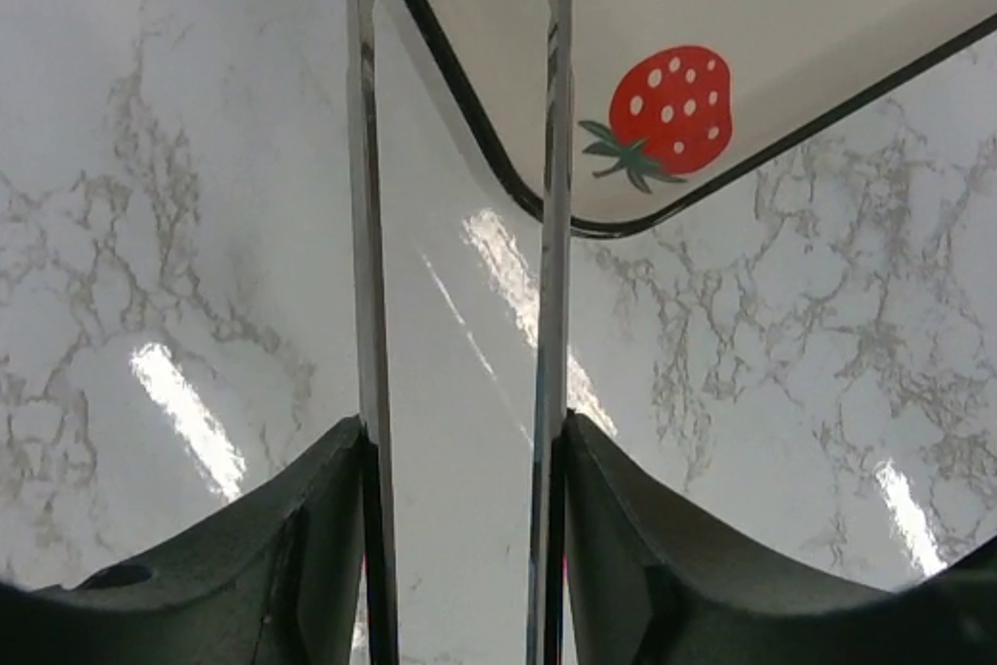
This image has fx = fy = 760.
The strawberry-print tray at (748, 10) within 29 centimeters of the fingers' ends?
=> yes
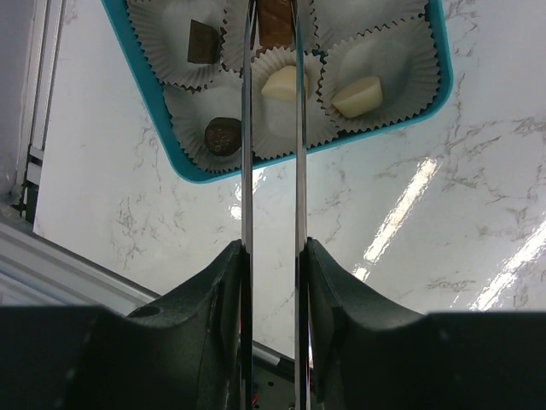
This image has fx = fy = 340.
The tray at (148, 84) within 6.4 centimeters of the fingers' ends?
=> no
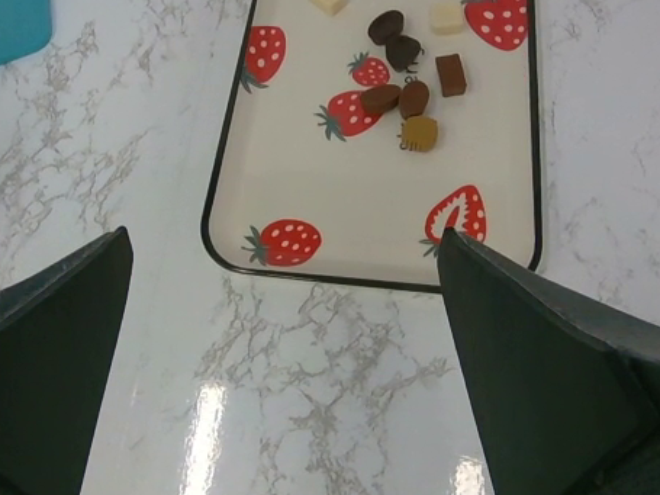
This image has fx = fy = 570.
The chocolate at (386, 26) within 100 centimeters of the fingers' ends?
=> yes
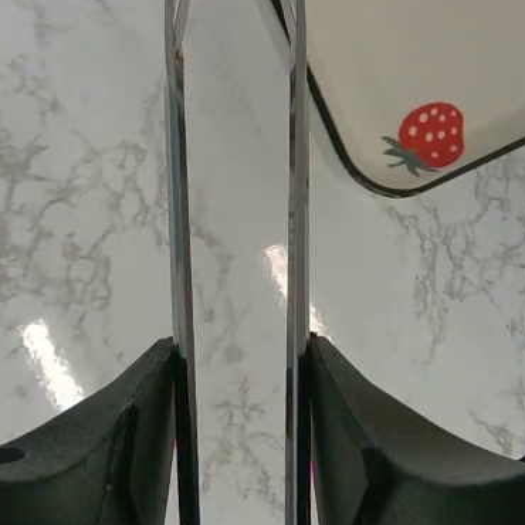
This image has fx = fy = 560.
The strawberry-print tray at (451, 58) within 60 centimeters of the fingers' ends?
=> yes
